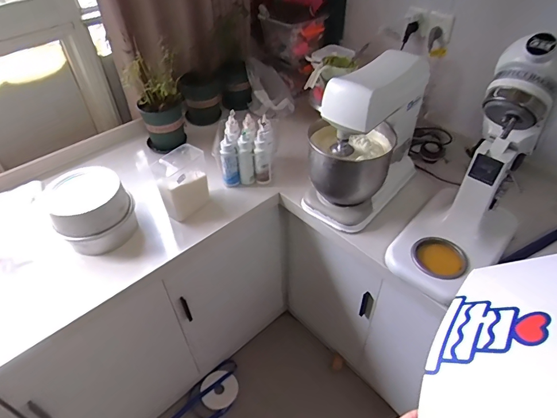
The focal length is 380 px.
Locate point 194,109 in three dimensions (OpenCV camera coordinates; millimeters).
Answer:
(-326, -387, 1494)

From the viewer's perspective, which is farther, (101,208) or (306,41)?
(306,41)

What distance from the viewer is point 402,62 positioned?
0.98 m

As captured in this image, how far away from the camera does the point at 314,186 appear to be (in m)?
1.07

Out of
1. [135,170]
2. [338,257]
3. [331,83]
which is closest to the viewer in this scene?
[331,83]

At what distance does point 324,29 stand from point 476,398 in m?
1.35

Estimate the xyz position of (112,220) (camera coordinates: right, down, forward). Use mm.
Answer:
(-438, 31, 1012)

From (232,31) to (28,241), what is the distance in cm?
105.7

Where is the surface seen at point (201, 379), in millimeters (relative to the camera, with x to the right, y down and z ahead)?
(-311, 687, 1540)

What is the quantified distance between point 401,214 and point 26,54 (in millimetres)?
1337

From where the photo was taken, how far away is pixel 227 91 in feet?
4.97

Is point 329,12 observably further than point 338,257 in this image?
Yes

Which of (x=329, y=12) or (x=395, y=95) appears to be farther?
(x=329, y=12)

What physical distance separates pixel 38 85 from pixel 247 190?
0.85 meters

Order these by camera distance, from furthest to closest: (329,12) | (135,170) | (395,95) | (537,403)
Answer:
(135,170) > (329,12) > (395,95) > (537,403)

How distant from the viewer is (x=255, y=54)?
1.66 metres

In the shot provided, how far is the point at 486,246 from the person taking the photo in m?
1.02

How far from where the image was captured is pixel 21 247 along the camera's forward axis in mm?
1055

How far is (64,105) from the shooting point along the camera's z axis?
4.736 feet

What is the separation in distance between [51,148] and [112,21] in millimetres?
548

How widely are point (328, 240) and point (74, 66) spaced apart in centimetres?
110.7

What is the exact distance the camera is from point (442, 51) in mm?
1171

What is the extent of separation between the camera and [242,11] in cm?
150.2
